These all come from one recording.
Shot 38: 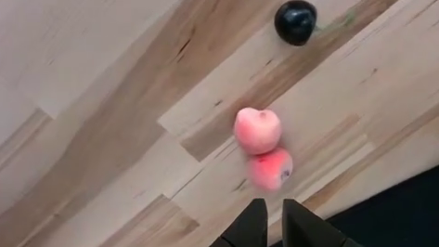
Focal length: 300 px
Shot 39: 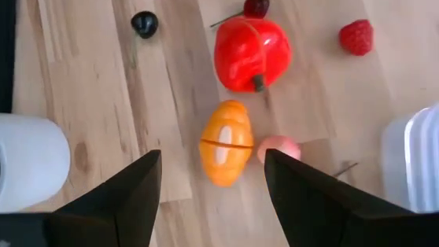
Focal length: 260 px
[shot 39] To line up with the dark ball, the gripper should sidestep left.
